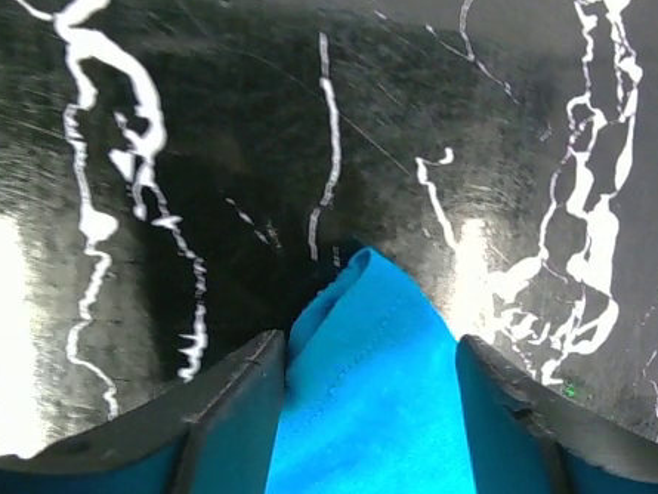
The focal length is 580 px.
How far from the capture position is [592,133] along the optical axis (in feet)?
0.528

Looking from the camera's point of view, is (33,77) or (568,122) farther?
(568,122)

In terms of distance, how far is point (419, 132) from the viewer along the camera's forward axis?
0.148 metres

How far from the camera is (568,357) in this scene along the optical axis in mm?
179

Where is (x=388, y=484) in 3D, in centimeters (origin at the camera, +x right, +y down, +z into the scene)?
(1.7, 6.9, 16.3)

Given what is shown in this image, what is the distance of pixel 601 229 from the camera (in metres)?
0.170

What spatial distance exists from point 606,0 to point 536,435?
12.7cm

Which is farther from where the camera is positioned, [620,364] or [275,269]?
[620,364]

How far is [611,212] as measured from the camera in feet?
0.555

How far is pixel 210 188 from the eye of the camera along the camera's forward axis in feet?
0.454

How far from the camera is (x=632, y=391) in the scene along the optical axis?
0.190 metres

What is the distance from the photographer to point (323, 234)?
148 mm

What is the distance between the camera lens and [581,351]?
179mm

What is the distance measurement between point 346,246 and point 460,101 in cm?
4.8

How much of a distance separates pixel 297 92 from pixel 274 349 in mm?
60

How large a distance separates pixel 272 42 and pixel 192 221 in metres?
0.045

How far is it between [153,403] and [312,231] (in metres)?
0.064

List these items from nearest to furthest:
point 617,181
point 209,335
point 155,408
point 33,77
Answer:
point 155,408 → point 33,77 → point 209,335 → point 617,181

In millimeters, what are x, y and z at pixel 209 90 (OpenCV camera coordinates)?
(-27, -35, 133)

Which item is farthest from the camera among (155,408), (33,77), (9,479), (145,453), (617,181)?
(617,181)

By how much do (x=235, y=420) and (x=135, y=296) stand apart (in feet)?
0.179

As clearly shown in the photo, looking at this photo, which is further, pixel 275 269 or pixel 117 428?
pixel 275 269

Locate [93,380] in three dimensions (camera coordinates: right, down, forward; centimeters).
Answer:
(-5.7, 3.2, 14.2)
